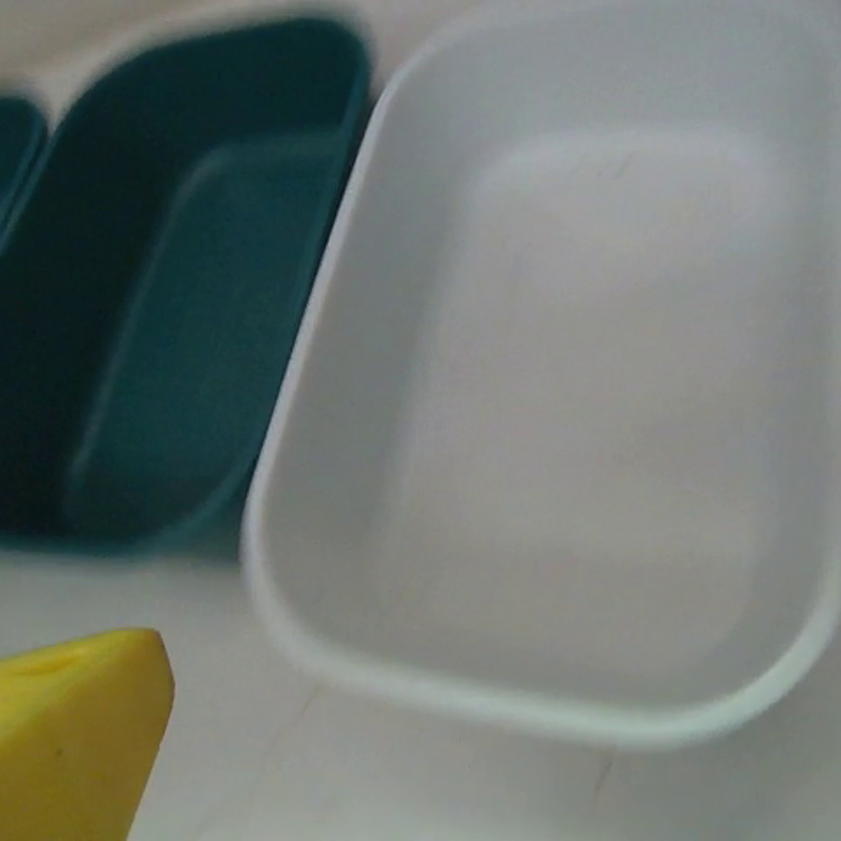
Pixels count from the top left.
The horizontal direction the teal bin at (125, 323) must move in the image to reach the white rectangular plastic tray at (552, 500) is right.
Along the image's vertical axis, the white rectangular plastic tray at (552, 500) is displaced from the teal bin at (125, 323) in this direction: down.
